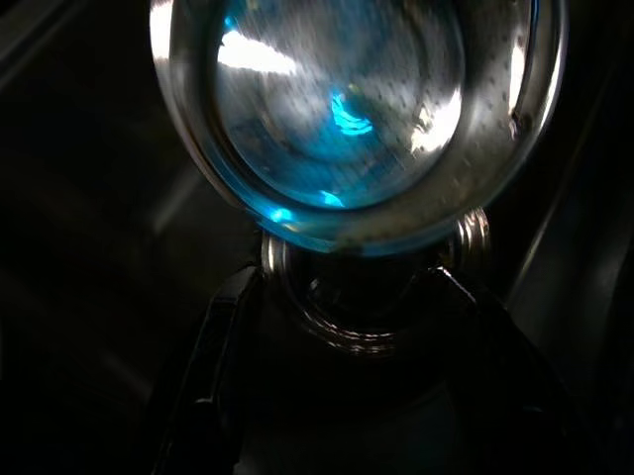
In this image, the depth of the surface at column 161, row 453 is roughly 6 centimetres.
The picture puts the surface at column 136, row 262 at a depth of 37 centimetres.
The additional distance from the camera to the surface at column 191, row 210, beyond the surface at column 493, row 15, is 31 centimetres.
A straight line from the surface at column 255, row 272 to the surface at column 493, row 15 would be 10 centimetres long.
The picture puts the surface at column 146, row 222 at a depth of 40 centimetres.
Measured from the camera, the surface at column 255, row 272 is 10 centimetres away.
